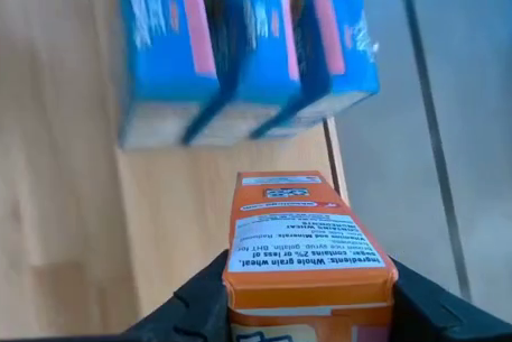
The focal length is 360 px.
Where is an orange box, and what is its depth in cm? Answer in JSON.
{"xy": [312, 279], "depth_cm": 7.7}
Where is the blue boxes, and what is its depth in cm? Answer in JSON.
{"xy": [251, 67], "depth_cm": 19.3}
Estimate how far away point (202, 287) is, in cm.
7.8
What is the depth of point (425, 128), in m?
1.786
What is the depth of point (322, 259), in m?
0.084
